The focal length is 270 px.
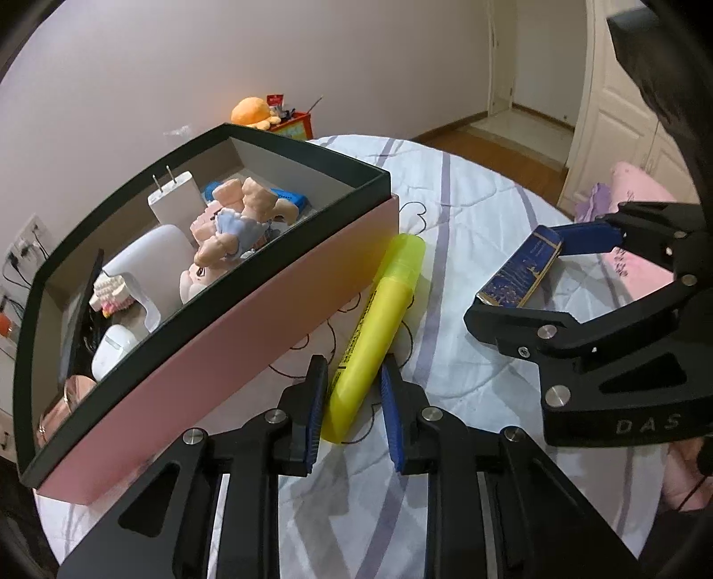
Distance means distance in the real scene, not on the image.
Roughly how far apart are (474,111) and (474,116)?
58mm

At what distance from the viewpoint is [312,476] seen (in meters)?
0.10

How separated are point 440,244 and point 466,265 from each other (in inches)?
0.88

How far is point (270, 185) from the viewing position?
8.80 inches

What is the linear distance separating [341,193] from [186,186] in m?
0.12

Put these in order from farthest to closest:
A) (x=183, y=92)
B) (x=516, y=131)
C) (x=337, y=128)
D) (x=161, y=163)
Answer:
(x=516, y=131)
(x=337, y=128)
(x=183, y=92)
(x=161, y=163)

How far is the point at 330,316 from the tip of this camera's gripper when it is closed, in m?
0.03

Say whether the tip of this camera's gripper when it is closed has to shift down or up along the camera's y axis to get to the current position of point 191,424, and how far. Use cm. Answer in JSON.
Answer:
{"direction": "down", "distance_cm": 3.0}

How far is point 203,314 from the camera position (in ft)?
0.29

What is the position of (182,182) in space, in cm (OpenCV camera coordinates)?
(-12.2, -8.1, 16.2)

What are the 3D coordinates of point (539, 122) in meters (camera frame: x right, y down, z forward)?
(2.304, -2.077, 2.243)

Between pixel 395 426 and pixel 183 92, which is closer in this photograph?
pixel 395 426

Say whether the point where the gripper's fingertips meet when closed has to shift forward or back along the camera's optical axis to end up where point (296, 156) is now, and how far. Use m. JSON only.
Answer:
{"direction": "forward", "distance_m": 0.034}

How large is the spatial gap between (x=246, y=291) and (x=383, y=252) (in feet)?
0.25

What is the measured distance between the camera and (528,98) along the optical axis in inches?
88.14

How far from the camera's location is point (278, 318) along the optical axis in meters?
0.11

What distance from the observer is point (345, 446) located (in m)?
0.10

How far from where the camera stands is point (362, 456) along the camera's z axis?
9.9cm

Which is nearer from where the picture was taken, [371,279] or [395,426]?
[395,426]

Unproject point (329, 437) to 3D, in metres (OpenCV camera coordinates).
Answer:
(-0.008, 0.057, 0.099)

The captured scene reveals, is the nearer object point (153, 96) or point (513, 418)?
point (513, 418)

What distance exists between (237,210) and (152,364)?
0.08 meters

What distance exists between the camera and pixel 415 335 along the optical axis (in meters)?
0.13

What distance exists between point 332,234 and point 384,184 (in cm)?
3.4

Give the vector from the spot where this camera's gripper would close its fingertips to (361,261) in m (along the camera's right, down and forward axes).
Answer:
(0.006, -0.050, 0.002)

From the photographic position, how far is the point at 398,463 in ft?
0.21

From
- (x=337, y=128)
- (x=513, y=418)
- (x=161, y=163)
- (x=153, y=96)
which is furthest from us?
(x=337, y=128)
